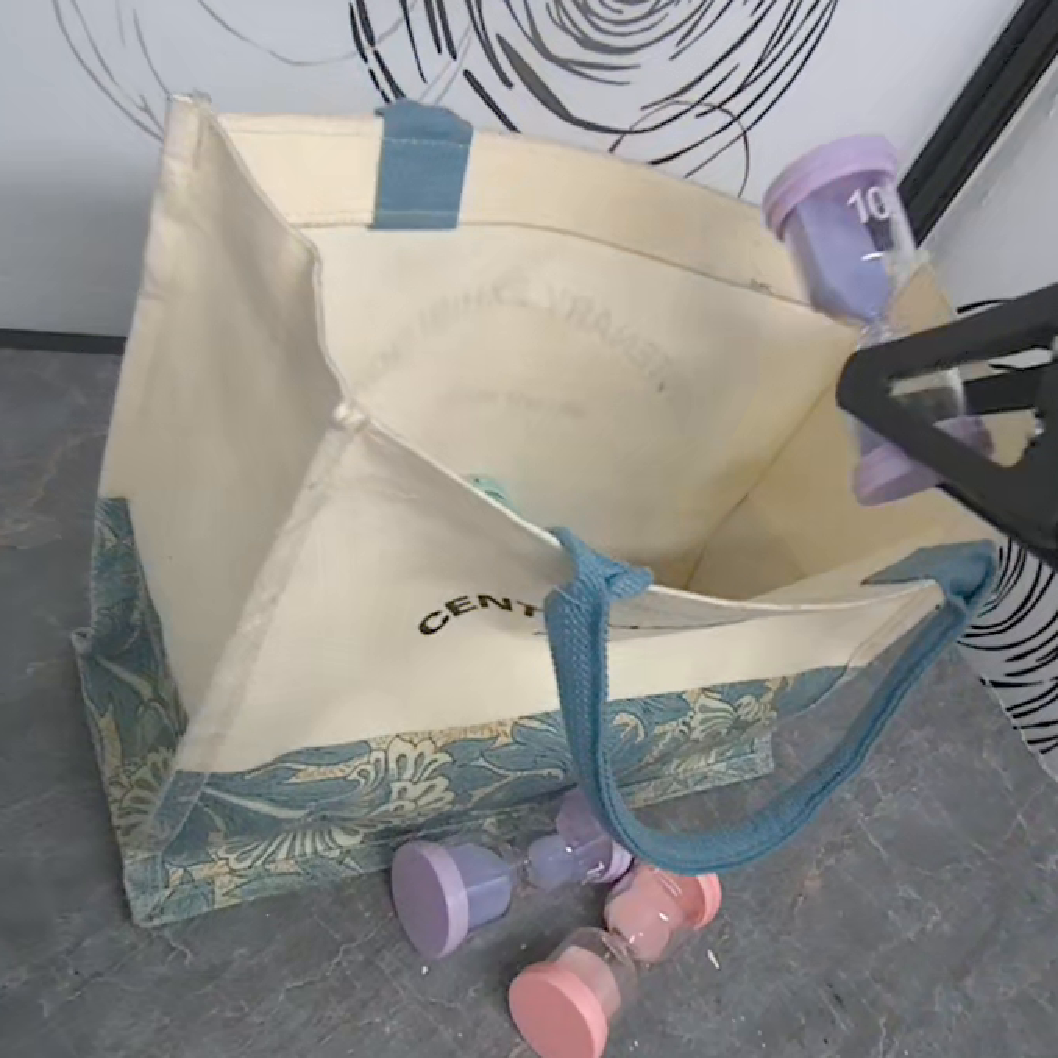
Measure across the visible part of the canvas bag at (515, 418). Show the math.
Physical span ≈ 24.6 cm
Edge pixels: (488, 136), (552, 799)
Span in pixels = √((552 - 488)² + (799 - 136)²) = 666 px
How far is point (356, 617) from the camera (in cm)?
31.8
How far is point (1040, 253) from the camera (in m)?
0.752
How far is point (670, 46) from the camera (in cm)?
62.1
